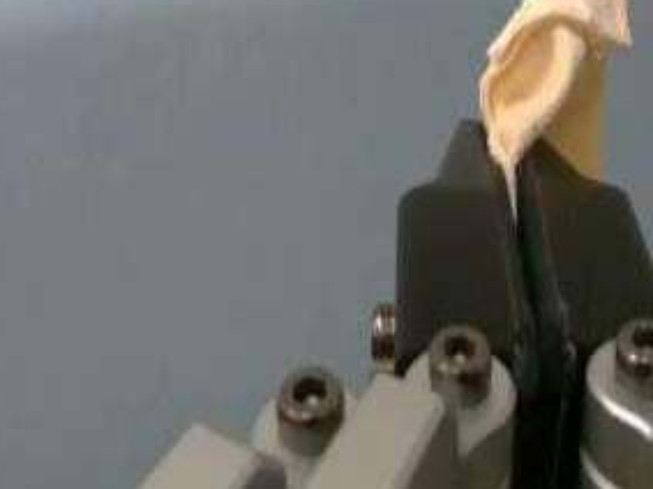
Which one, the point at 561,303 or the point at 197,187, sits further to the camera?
the point at 197,187

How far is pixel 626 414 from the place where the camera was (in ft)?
0.267

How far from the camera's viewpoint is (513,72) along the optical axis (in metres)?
0.118

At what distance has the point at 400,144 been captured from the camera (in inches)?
21.44

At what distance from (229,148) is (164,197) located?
0.054 m

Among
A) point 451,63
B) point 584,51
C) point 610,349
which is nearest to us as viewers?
point 610,349

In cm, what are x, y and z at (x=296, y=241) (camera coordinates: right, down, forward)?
(-2.1, -0.2, 56.5)

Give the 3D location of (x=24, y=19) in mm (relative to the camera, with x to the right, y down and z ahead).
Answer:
(-206, -117, 538)

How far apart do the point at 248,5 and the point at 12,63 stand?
0.534 feet

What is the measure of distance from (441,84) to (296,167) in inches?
4.53

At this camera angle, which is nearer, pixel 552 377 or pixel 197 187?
pixel 552 377

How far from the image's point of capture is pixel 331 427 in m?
0.087

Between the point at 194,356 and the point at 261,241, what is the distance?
86 millimetres

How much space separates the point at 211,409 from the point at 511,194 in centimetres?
51.3

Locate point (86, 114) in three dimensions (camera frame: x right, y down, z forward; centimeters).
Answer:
(-16.5, -6.9, 54.4)

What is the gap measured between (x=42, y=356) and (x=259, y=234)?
0.575 feet

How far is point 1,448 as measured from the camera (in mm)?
610

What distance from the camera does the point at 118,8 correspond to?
1.752ft

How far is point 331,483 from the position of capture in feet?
0.235

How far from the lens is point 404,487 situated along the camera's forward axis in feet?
0.231

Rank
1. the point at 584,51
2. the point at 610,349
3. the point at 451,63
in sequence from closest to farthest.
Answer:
the point at 610,349, the point at 584,51, the point at 451,63

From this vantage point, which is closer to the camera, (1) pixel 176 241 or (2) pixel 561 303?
(2) pixel 561 303

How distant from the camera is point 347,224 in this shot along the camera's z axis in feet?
1.841
